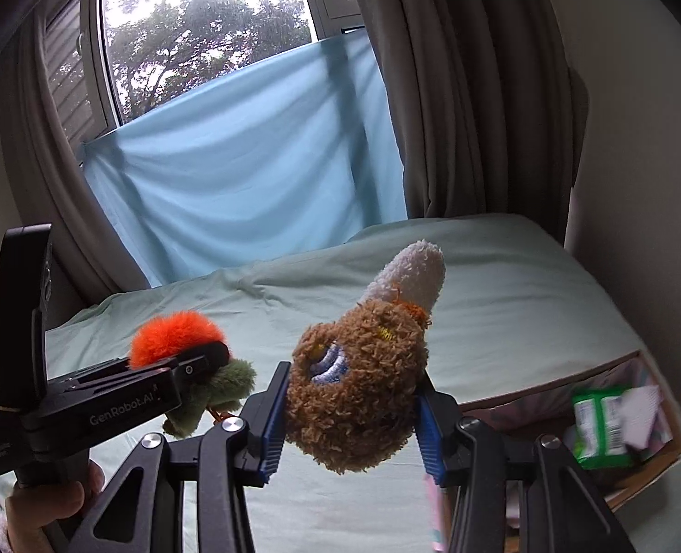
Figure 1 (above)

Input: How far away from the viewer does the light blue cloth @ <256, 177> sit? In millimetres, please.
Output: 811
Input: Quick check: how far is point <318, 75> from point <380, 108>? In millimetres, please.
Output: 202
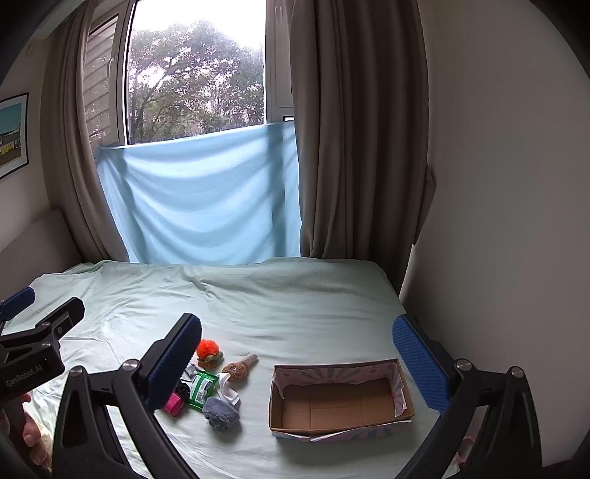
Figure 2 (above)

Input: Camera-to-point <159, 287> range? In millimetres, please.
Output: 784
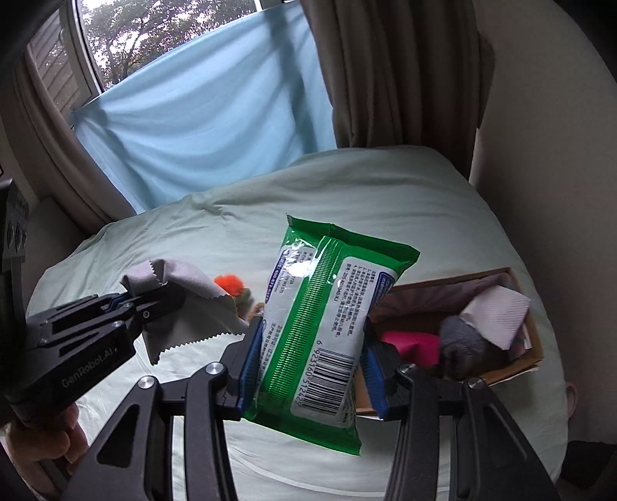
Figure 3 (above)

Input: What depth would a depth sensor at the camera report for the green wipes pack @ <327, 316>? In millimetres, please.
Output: 105
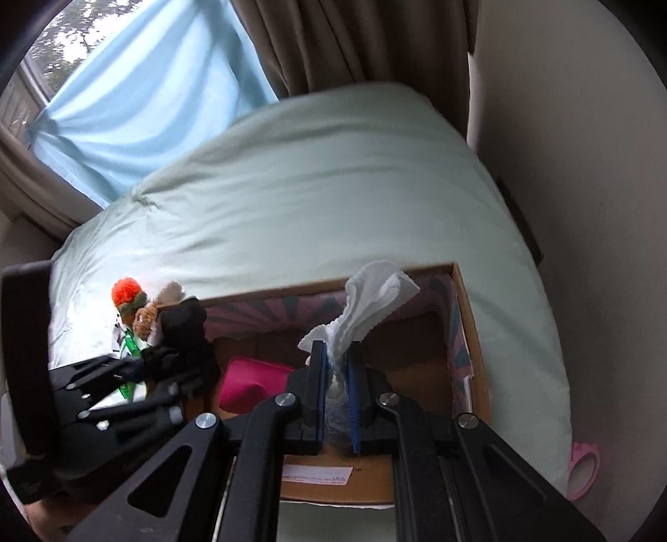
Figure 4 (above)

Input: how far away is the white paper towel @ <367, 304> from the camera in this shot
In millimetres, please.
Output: 117
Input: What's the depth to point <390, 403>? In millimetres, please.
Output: 73
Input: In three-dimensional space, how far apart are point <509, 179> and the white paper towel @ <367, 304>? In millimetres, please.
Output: 535
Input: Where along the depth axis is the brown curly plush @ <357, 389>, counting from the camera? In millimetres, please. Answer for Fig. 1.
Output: 90
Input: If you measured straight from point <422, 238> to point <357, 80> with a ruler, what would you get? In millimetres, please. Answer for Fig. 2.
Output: 670
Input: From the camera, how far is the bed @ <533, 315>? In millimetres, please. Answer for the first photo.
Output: 381
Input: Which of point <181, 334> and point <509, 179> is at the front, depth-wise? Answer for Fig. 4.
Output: point <181, 334>
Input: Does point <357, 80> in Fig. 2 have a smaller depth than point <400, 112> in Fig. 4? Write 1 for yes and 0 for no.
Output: 0
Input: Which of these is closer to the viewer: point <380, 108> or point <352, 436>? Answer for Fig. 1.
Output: point <352, 436>
